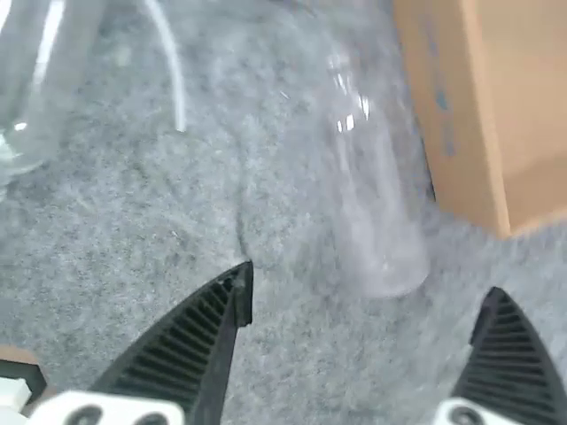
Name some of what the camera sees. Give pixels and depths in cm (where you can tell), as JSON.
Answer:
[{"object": "thin tube", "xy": [173, 66], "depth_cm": 19.2}, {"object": "clear open bottle", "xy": [370, 190]}]

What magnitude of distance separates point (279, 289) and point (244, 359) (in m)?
0.045

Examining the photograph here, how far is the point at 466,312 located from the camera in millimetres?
263

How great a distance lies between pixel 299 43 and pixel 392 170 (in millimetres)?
84

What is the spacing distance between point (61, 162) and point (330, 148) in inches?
5.21

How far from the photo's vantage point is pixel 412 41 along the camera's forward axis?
20.8 cm

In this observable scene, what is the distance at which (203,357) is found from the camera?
0.093m

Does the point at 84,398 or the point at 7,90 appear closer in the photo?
the point at 84,398

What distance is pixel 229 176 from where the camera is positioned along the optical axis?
206 mm

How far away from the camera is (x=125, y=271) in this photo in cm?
20.3

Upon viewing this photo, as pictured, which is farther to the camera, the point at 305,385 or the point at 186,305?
the point at 305,385

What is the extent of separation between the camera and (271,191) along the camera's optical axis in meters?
0.211

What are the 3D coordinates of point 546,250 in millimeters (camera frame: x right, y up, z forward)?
(170, -25, 268)

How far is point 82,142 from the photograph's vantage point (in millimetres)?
189

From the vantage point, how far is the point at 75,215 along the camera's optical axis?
19.5 cm

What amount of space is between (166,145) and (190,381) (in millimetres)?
138

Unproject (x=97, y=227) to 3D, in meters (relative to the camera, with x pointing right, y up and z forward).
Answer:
(-0.096, -0.007, 0.197)

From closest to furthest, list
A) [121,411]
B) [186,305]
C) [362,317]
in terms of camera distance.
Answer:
[121,411]
[186,305]
[362,317]
